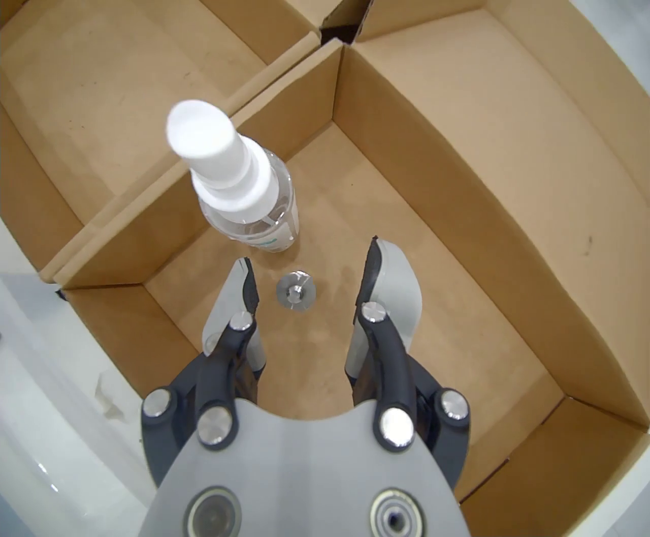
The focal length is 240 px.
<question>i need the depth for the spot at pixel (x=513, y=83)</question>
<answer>0.166 metres, roughly.</answer>
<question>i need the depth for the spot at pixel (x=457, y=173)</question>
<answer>0.135 metres, roughly.</answer>
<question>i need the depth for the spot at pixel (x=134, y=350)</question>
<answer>0.135 metres, roughly.</answer>
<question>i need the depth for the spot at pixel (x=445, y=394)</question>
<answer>0.068 metres, roughly.</answer>
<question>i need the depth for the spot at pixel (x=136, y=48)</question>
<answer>0.194 metres, roughly.</answer>
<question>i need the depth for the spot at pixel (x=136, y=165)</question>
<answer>0.190 metres, roughly.</answer>
